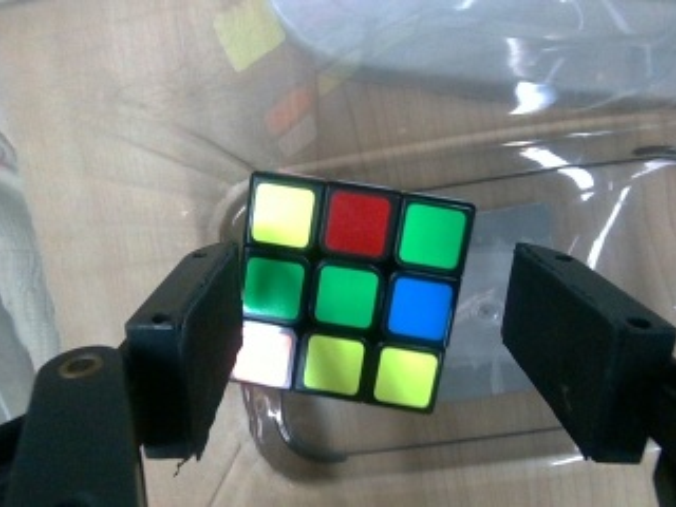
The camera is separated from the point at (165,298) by 76 mm.
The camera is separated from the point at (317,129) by 173 mm.
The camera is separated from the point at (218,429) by 185 mm.
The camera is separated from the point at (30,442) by 54 mm.
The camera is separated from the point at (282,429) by 185 mm.
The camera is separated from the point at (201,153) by 175 mm.
